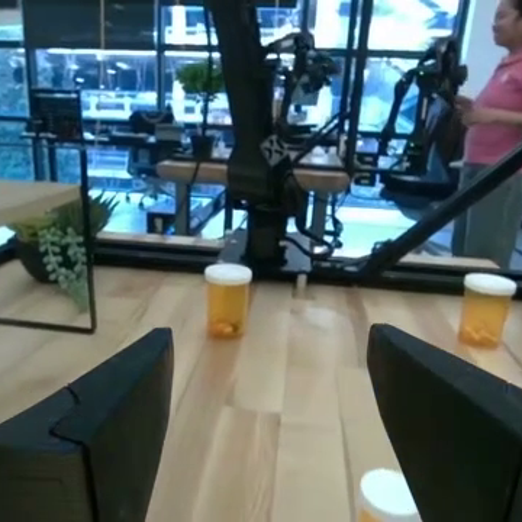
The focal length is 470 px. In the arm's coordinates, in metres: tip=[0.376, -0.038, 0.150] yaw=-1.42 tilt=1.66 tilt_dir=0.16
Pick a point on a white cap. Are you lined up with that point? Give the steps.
White cap: at (389, 495)
Going straight down, the gripper lands: below the image
Gap right in the image ≈ 0.065 m
Gap up in the image ≈ 0.065 m
Image right, in the arm's axes = (cos(yaw), sin(yaw)) = (cos(-1.42), sin(-1.42)) = (0.150, -0.989)
Image up, in the arm's axes = (-sin(yaw), cos(yaw)) = (0.989, 0.150)
Move = gap right × image right + gap up × image up = 0.065 × (0.150, -0.989) + 0.065 × (0.989, 0.150) = (0.074, -0.055) m
Goal = tip + move = (0.376, -0.038) + (0.074, -0.055) = (0.450, -0.093) m
Length of the move = √(0.074² + (-0.055)²) = 0.092 m
Lined up (within 0.02 m)? 0.092 ≥ 0.02, so no
